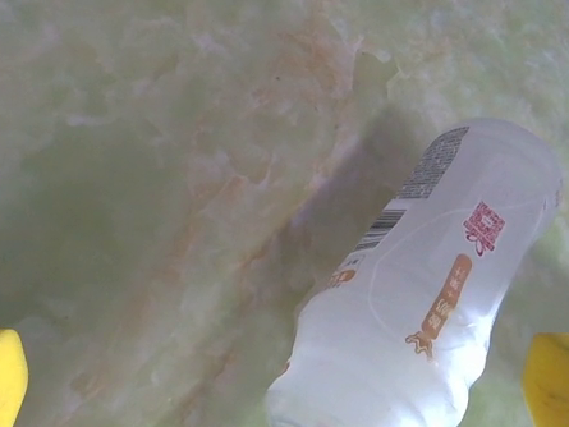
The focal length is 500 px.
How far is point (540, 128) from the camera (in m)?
0.361
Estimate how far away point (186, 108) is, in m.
0.239
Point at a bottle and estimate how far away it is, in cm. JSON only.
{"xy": [390, 347], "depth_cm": 16.1}
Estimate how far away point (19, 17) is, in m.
0.221
